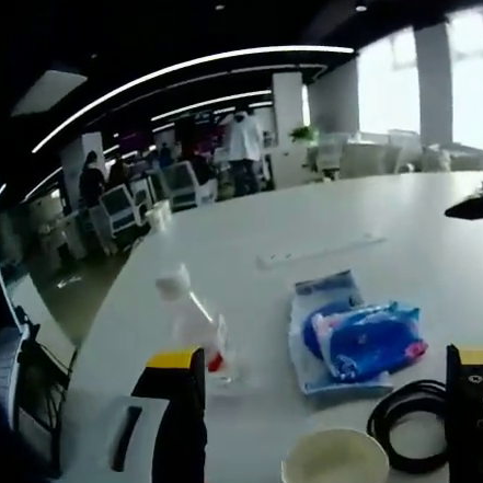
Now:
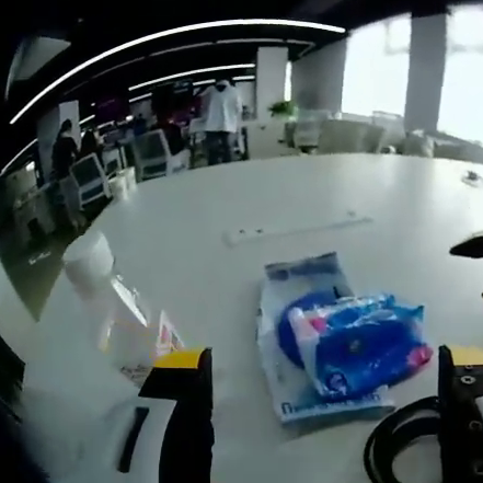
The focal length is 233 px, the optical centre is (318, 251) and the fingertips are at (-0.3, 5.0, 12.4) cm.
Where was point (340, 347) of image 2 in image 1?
[350, 341]
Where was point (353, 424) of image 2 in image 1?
[359, 402]
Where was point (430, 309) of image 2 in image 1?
[433, 312]
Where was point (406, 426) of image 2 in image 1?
[404, 404]
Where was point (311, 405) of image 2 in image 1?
[327, 384]
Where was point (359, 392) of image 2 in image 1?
[365, 376]
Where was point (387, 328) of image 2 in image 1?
[388, 326]
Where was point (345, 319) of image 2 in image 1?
[354, 319]
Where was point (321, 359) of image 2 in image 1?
[334, 349]
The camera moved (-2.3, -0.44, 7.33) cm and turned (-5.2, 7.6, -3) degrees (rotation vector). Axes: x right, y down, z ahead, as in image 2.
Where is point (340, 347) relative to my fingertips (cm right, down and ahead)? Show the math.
Same point in image 1: (350, 341)
Lens distortion: small
Corrected for the turn = (350, 341) rotated by (5.2, -7.6, 3) degrees = (314, 318)
Disparity in y = 318 - 347 = -29 px
Pixels from centre = 318 - 251 = 67 px
Depth = (focal length · move down - pixels from centre · move ahead) / disparity = (233 · (-0.44) - 67 · 7.33) / (-29) = (-102.52 - 491.11) / (-29) = -593.63 / (-29) = 20.5 cm
Right of the camera ≈ 2.0 cm
Down from the camera ≈ 9.0 cm
From the fingertips = (right, down, depth) - fingertips = (2.0, 9.0, 20.5) - (-0.3, 5.0, 12.4) = (2.3, 4.0, 8.1) cm
Would the fingertips close on that exact spot? no
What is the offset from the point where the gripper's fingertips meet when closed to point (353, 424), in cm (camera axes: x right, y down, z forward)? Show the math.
Same point in image 1: (359, 402)
Lens distortion: too large to triangulate
Depth by eye ≈ 16.6 cm
Right of the camera ≈ 3.1 cm
Down from the camera ≈ 15.6 cm
From the fingertips = (right, down, depth) - fingertips = (3.1, 15.6, 16.6) - (-0.3, 5.0, 12.4) = (3.4, 10.6, 4.2) cm
Would the fingertips close on that exact spot? no
